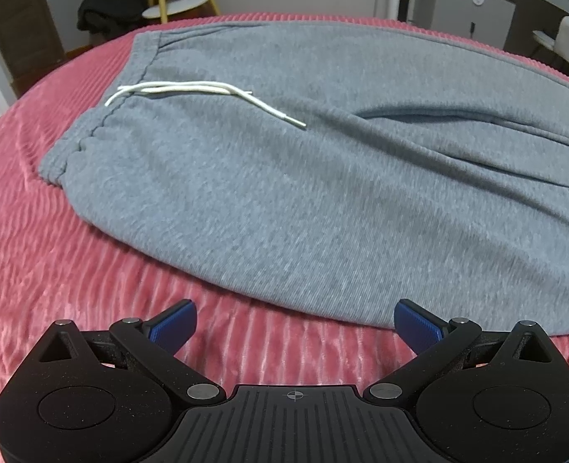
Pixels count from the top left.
what is distance of the point at (100, 213) to the camera
Answer in cm. A rough figure will do. Answer: I'd say 22cm.
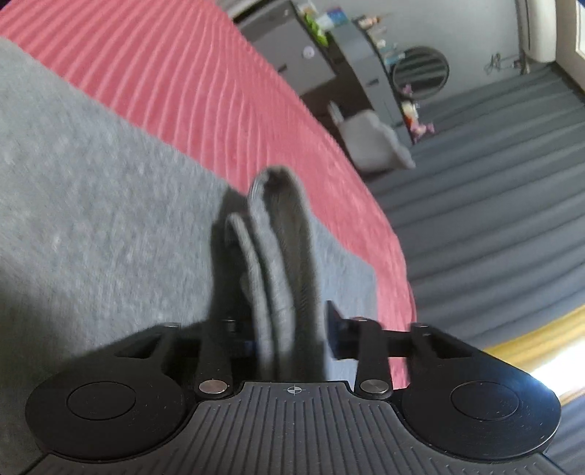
what is distance of the point at (362, 344) to the camera
Answer in cm. A rough figure will do. Answer: I'd say 8cm.
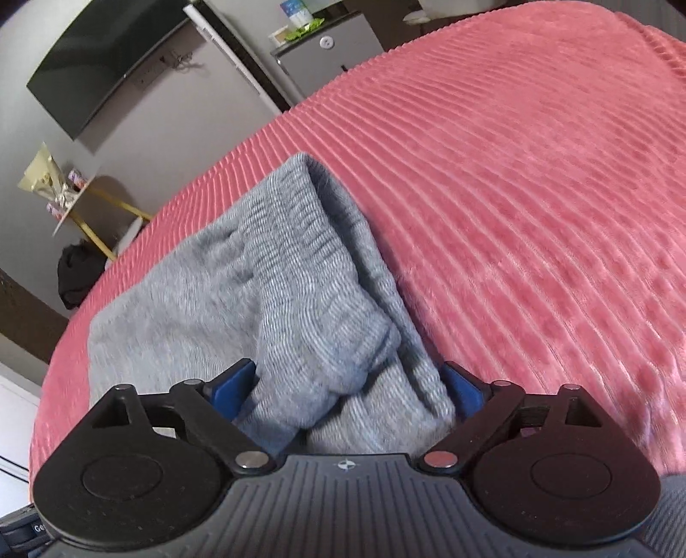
what is distance of the point at (561, 350) to the camera
Answer in cm. A rough figure will do. Answer: I'd say 12cm.
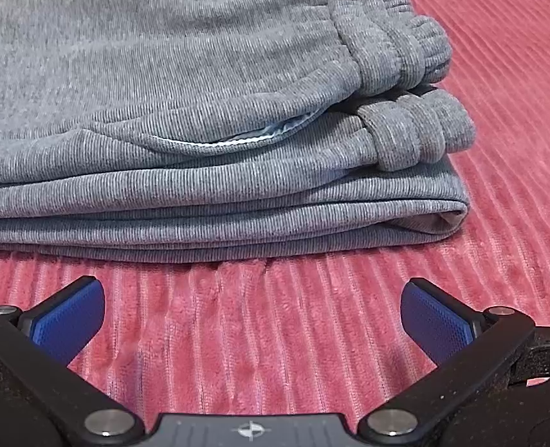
what is distance of the point at (391, 274) to the camera
Answer in cm. A rough figure will do. Answer: I'd say 22cm.
